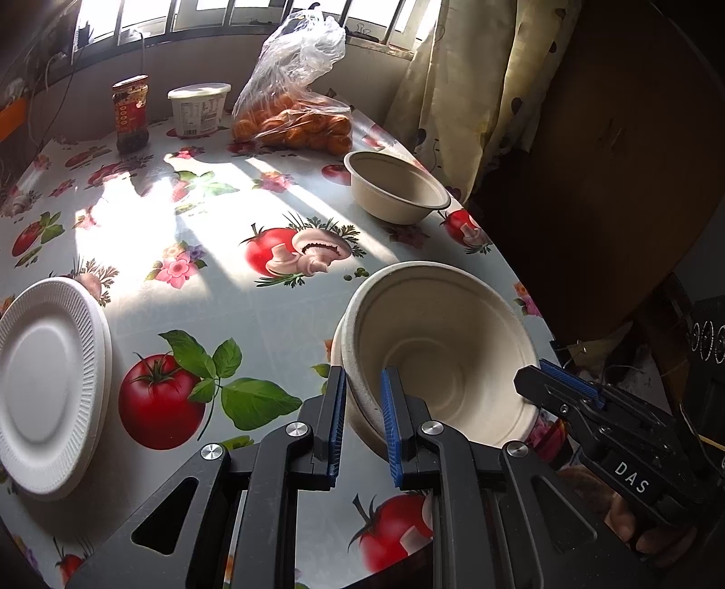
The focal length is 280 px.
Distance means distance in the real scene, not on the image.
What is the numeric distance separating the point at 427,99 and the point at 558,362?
0.550 meters

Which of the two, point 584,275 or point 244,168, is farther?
point 584,275

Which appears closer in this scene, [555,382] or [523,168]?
[555,382]

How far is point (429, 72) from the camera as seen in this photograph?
1.386 feet

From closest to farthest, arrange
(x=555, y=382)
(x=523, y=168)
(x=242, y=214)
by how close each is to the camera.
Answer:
(x=555, y=382), (x=242, y=214), (x=523, y=168)

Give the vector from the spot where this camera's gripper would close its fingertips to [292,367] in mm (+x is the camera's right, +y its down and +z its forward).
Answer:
(-47, 9, 55)

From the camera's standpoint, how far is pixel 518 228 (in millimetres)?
863

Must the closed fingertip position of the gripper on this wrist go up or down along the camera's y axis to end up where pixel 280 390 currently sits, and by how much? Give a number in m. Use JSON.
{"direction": "down", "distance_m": 0.022}

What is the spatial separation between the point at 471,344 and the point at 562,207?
0.850m

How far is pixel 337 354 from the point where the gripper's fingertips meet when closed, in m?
0.018

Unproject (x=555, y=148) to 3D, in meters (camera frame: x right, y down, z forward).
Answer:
(0.657, -0.525, 0.656)

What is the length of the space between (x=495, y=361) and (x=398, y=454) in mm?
137

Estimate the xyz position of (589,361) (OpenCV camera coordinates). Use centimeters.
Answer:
(78.0, 19.4, 69.7)

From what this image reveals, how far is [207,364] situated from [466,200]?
0.596m

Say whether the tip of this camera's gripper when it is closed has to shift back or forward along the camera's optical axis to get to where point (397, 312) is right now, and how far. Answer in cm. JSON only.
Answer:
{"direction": "forward", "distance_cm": 4.8}

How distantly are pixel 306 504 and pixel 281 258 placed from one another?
19.9cm

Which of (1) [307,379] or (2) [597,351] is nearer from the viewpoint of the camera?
(1) [307,379]

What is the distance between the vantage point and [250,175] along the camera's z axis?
0.314m

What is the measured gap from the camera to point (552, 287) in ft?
2.624

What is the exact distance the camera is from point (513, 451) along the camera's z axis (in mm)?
63

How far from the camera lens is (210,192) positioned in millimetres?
275

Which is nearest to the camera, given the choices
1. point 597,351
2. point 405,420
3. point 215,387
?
point 405,420

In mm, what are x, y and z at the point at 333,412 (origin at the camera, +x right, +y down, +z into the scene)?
(-9, 36, 88)

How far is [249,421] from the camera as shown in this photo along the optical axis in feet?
0.507

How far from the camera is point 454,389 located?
0.186 meters

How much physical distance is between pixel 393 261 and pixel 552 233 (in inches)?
31.60

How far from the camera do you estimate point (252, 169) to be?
1.068 ft
